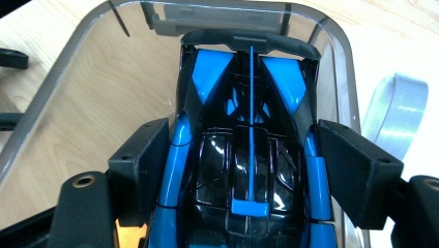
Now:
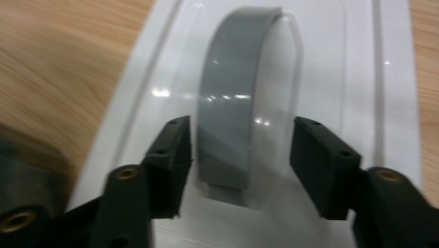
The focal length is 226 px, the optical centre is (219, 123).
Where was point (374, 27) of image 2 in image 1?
out of view
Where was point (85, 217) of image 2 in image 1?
on the gripper
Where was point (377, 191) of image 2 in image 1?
on the gripper
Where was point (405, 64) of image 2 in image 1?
out of view
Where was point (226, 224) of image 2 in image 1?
hidden
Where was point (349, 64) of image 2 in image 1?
out of view
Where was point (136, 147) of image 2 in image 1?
hidden
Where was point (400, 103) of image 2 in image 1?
out of view
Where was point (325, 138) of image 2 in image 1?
on the gripper
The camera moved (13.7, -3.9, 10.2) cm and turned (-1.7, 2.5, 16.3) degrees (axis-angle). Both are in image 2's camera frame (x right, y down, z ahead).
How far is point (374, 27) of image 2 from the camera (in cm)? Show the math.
Same point in image 1: out of view, so can't triangulate
Estimated depth ≈ 14.9 cm
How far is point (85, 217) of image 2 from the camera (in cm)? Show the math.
Same point in image 1: it moves with the camera, so can't triangulate
Estimated depth ≈ 6.2 cm
